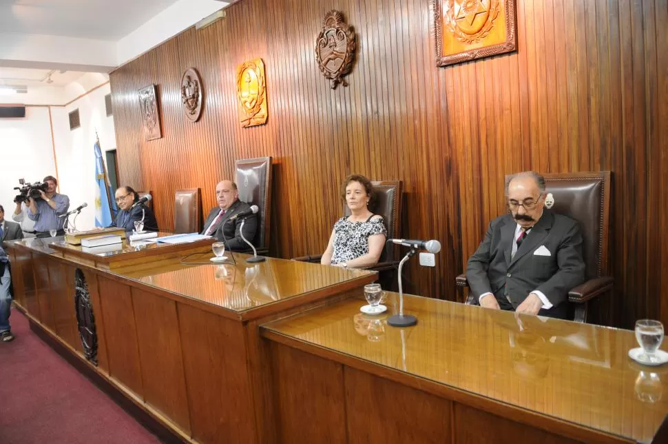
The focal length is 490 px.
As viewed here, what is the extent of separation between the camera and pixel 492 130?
2.71m

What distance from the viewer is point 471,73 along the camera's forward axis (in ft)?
9.06

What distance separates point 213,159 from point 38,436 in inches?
119

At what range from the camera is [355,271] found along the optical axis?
6.74 feet

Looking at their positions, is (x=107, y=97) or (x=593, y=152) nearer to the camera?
(x=593, y=152)

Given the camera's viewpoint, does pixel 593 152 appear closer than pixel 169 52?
Yes

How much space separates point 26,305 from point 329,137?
310 centimetres

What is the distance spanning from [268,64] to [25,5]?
2.86m

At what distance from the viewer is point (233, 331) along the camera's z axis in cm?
162

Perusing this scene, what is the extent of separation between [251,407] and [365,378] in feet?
1.58

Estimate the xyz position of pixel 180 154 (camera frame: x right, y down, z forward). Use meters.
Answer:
(-1.72, -0.76, 5.51)

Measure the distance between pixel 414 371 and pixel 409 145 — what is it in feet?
7.09

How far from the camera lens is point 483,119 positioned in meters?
2.74

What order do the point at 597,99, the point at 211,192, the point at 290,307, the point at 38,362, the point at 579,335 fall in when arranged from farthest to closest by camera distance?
1. the point at 211,192
2. the point at 38,362
3. the point at 597,99
4. the point at 290,307
5. the point at 579,335

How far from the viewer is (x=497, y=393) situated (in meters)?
1.04

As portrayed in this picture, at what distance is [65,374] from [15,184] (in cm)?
751

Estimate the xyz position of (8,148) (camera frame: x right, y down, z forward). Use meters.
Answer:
(-6.12, -1.38, 9.24)

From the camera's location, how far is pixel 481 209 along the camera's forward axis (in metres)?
2.83

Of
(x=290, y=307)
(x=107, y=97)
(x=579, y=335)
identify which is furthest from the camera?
(x=107, y=97)

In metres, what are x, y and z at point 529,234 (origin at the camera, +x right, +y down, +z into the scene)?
(0.87, 0.05, 2.18)

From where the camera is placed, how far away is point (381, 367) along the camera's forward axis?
48.3 inches

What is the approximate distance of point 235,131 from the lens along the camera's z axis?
4.61 metres

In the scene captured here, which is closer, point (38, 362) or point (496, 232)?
point (496, 232)
